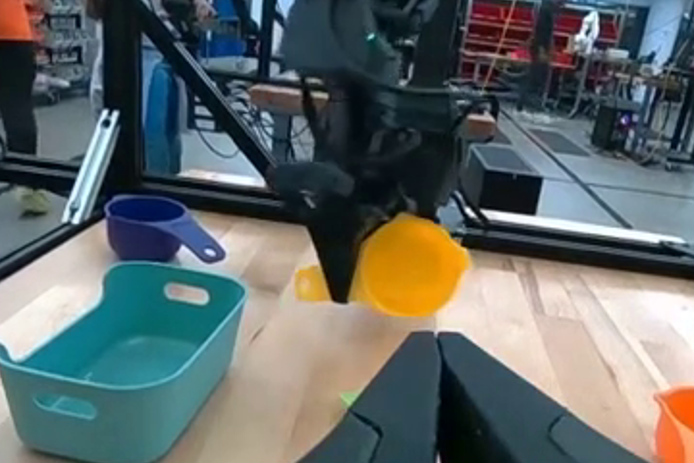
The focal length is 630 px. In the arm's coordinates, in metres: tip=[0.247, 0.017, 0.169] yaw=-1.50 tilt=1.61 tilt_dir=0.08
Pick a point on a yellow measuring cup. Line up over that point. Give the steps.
Yellow measuring cup: pixel (407, 263)
Going straight down, the gripper lands: below the image
Error right in the image ≈ 0.029 m
Error up in the image ≈ 0.367 m
Image right, in the arm's axes = (cos(yaw), sin(yaw)) = (cos(-1.50), sin(-1.50)) = (0.071, -0.997)
Image up, in the arm's axes = (-sin(yaw), cos(yaw)) = (0.997, 0.071)
Move = error right · image right + error up · image up = 0.029 · (0.071, -0.997) + 0.367 · (0.997, 0.071) = (0.368, -0.003) m
Goal = tip + move = (0.247, 0.017) + (0.368, -0.003) = (0.615, 0.014) m
Length of the move = √(0.368² + (-0.003)²) = 0.368 m
Lined up already (within 0.02 m)? 0.368 ≥ 0.02, so no
